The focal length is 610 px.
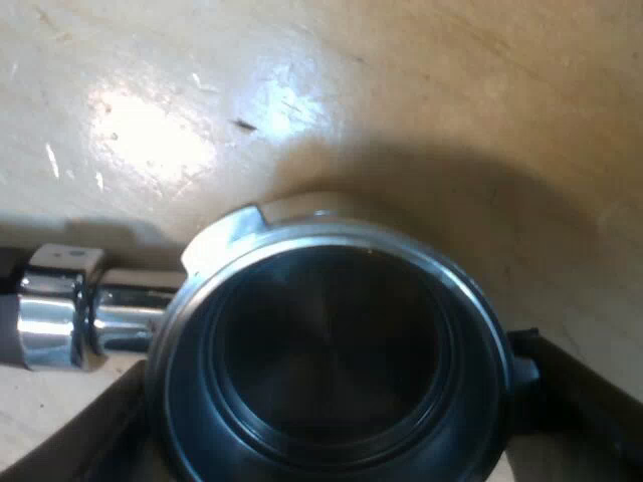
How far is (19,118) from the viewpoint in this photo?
0.13 metres

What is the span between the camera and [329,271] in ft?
0.42

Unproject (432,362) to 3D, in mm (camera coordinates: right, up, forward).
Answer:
(21, -22, 125)

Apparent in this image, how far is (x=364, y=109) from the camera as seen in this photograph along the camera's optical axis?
0.12 metres

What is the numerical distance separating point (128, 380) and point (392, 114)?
6.9 centimetres

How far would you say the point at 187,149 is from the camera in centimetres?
12.7

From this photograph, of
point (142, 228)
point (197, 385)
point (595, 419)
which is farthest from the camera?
point (142, 228)

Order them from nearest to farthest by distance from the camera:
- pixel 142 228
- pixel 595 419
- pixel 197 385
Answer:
pixel 595 419 < pixel 197 385 < pixel 142 228

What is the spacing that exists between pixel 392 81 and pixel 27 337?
0.09 meters

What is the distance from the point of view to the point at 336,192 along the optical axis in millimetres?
127

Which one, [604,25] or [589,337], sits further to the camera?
[589,337]

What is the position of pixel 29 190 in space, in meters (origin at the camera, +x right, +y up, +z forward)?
(-0.065, 0.013, 0.133)

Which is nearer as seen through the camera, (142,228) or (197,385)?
(197,385)

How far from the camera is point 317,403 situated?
0.13 metres

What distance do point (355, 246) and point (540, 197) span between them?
53 millimetres

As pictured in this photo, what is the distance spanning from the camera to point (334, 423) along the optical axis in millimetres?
126

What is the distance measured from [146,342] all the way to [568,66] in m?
0.10

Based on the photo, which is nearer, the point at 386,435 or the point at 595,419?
the point at 595,419

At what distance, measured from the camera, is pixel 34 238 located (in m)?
0.14

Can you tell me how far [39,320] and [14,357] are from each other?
10mm

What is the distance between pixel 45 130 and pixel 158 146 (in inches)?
0.93

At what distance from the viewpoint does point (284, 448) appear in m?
0.12

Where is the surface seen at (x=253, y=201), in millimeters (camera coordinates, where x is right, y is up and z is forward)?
(-16, 11, 130)
